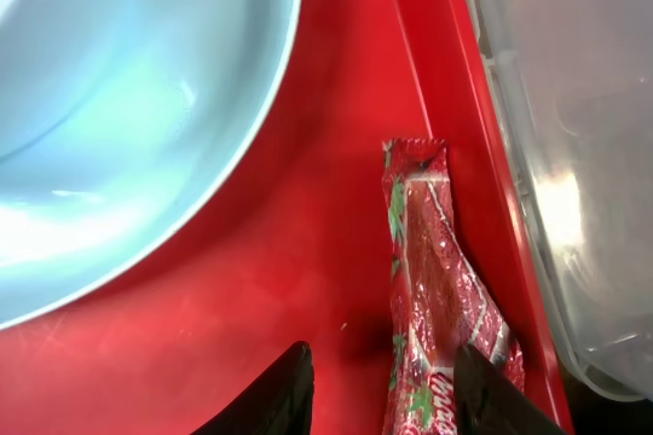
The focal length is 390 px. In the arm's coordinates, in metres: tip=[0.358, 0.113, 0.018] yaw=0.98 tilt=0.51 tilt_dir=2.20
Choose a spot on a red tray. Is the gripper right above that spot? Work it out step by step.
Red tray: pixel (327, 242)
Spot straight below the gripper: (366, 332)
Gap right in the picture ~ -0.013 m
Gap up in the picture ~ 0.028 m
Picture right, in the arm's axes = (cos(yaw), sin(yaw)) = (cos(0.98), sin(0.98)) = (0.557, 0.830)
Picture up, in the arm's axes = (-sin(yaw), cos(yaw)) = (-0.830, 0.557)
Move = gap right * picture right + gap up * picture up = -0.013 * (0.557, 0.830) + 0.028 * (-0.830, 0.557) = (-0.030, 0.005) m
New position = tip + move = (0.358, 0.113) + (-0.030, 0.005) = (0.328, 0.118) m
Length of the move = sqrt((-0.030)**2 + 0.005**2) = 0.030 m
Lined up (within 0.02 m)? 0.030 >= 0.02, so no
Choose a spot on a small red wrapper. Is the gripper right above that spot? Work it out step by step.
Small red wrapper: pixel (431, 278)
Spot straight below the gripper: (366, 332)
Gap right in the picture ~ 0.017 m
Gap up in the picture ~ 0.018 m
Picture right, in the arm's axes = (cos(yaw), sin(yaw)) = (cos(0.98), sin(0.98)) = (0.557, 0.830)
Picture up, in the arm's axes = (-sin(yaw), cos(yaw)) = (-0.830, 0.557)
Move = gap right * picture right + gap up * picture up = 0.017 * (0.557, 0.830) + 0.018 * (-0.830, 0.557) = (-0.005, 0.024) m
New position = tip + move = (0.358, 0.113) + (-0.005, 0.024) = (0.353, 0.137) m
Length of the move = sqrt((-0.005)**2 + 0.024**2) = 0.025 m
Lined up (within 0.02 m)? 0.025 >= 0.02, so no
